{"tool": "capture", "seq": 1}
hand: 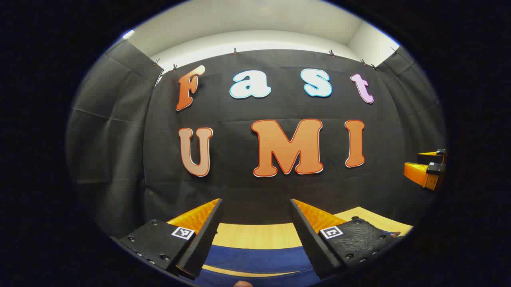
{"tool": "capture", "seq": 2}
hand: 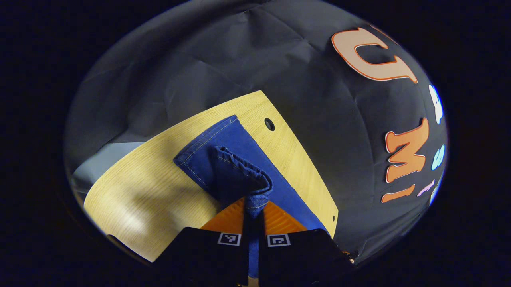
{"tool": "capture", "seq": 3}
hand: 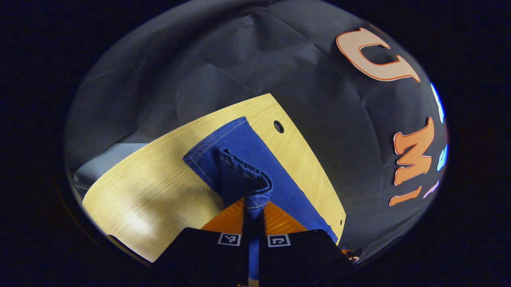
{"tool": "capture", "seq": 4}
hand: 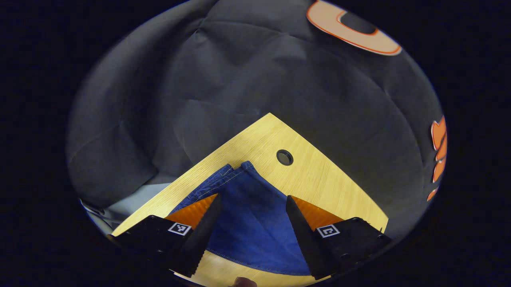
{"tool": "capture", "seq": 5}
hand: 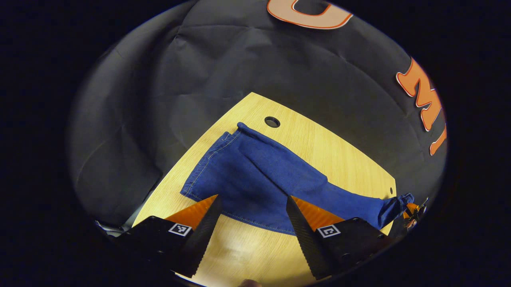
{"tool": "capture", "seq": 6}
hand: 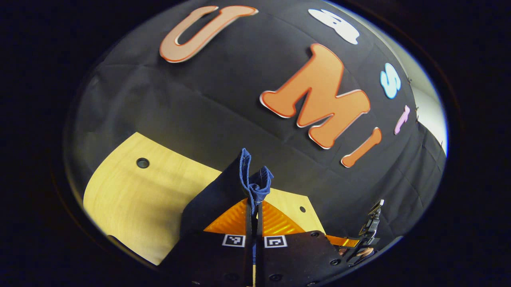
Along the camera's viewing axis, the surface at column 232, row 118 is 0.372 m out.
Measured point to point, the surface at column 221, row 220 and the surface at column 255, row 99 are 0.331 m apart.
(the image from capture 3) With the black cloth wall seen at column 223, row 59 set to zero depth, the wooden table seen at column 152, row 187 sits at -0.333 m.
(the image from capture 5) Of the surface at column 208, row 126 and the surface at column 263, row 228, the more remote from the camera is the surface at column 208, row 126.
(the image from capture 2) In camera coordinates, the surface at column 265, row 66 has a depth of 0.492 m.
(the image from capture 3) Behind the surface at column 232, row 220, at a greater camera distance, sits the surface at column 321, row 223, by 0.342 m.
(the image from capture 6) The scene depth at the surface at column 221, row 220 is 0.085 m.
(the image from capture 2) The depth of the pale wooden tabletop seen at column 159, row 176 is 0.166 m.
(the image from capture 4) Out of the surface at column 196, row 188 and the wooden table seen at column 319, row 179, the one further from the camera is the wooden table seen at column 319, row 179.
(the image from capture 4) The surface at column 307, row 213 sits 0.098 m from the camera.
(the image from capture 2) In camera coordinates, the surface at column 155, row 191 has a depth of 0.149 m.
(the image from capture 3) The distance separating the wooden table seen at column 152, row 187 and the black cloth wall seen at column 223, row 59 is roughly 0.652 m.
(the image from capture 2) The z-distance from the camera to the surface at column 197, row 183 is 0.213 m.
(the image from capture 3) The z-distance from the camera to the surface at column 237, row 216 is 0.093 m.
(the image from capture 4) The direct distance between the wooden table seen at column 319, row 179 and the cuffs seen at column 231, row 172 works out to 0.278 m.
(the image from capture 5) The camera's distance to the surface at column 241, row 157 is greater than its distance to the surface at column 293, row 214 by 0.167 m.
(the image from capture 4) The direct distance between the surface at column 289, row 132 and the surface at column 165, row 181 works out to 1.102 m.
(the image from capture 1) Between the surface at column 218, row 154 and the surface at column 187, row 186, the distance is 0.357 m.
